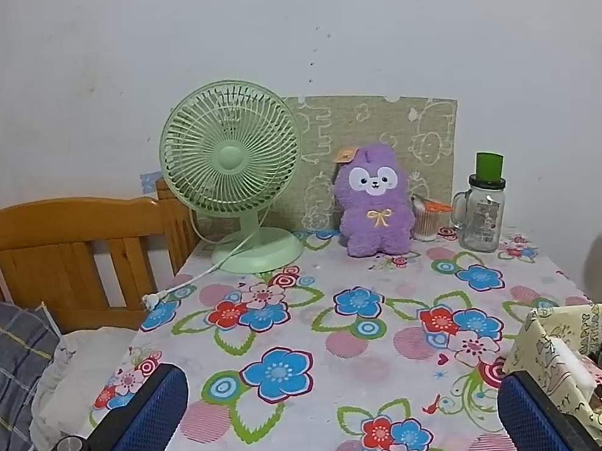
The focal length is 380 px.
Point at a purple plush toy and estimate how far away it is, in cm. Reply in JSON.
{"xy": [371, 185], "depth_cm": 67.8}
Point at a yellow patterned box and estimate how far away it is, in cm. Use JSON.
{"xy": [548, 322], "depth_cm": 33.9}
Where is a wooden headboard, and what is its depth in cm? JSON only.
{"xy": [39, 245], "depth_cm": 73.1}
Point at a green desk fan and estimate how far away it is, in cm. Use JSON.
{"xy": [230, 141], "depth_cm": 50.0}
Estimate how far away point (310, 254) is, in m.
0.699
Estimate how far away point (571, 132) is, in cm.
73.6
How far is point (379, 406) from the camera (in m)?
0.368
